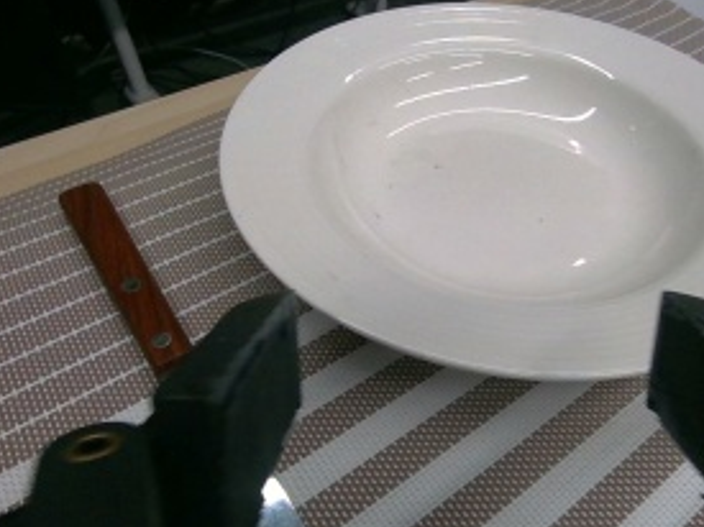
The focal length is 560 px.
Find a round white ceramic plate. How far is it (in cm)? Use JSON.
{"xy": [500, 170], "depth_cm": 23.4}
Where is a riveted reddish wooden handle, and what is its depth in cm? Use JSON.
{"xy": [101, 231], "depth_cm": 20.0}
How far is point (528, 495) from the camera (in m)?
0.156
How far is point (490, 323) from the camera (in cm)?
15.6
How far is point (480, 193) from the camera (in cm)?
22.4
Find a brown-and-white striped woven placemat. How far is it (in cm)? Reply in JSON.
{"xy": [477, 484], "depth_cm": 15.7}
